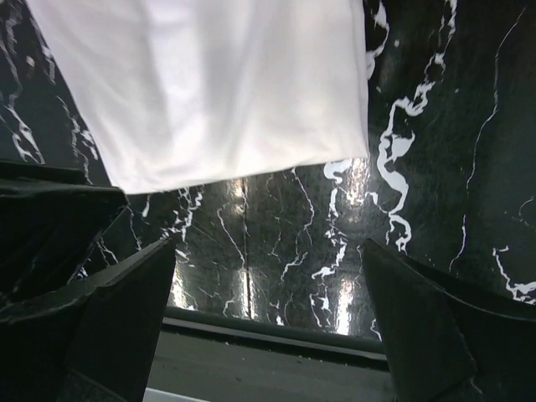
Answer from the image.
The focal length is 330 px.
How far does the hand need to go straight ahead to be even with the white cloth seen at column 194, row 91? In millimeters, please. Approx. 130 millimeters.
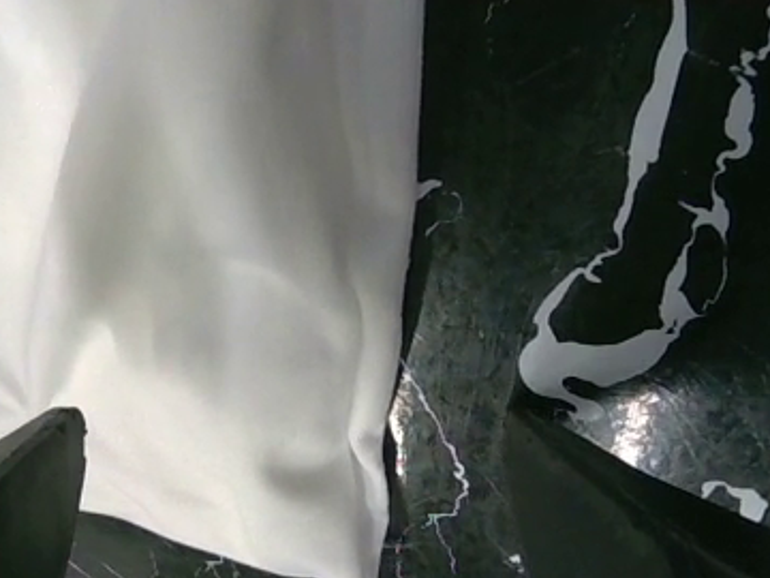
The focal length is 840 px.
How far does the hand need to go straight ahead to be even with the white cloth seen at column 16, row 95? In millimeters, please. Approx. 24 millimeters.
